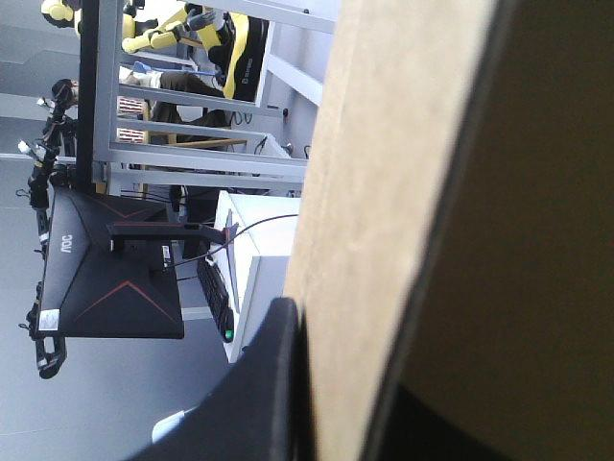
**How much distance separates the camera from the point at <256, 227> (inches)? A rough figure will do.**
63 inches

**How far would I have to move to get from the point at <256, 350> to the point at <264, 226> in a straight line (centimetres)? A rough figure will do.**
153 centimetres

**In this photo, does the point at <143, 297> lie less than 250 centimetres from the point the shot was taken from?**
yes

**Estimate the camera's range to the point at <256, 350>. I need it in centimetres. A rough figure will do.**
9 centimetres

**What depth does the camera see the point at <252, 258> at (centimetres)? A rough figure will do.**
146 centimetres

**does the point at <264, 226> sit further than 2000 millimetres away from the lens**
no

